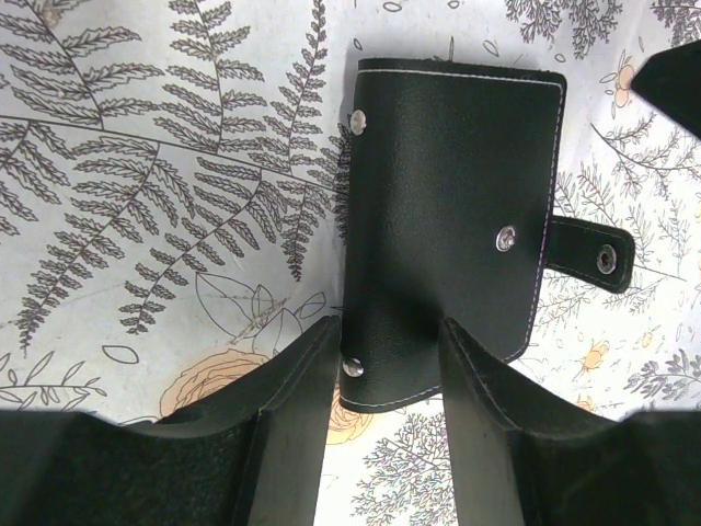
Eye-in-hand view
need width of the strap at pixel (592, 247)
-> 0.028m.
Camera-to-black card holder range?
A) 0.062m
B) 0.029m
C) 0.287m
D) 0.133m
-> D
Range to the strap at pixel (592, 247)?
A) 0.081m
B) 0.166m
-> B
